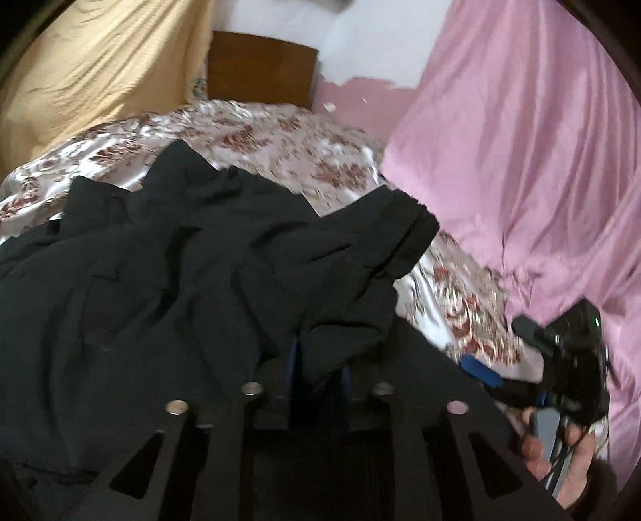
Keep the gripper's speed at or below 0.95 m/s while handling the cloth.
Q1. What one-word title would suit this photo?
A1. Laundry

Q2. From the viewpoint of this shot, is the large black garment at column 168, row 257 under 10cm away? Reply YES or NO.
A2. NO

Q3. depth of pixel column 152, row 102
(Unit: centimeters) Number only.
A3. 70.7

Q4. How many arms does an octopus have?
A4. Eight arms

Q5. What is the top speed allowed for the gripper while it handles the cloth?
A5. The top speed allowed is 0.95 m/s.

Q6. Does the wooden headboard at column 261, row 72 lie farther from the camera than pixel column 483, row 145? Reply YES or NO.
A6. YES

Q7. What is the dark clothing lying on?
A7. A bed with a shiny floral cover

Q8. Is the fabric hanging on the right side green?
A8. No, it's pink.

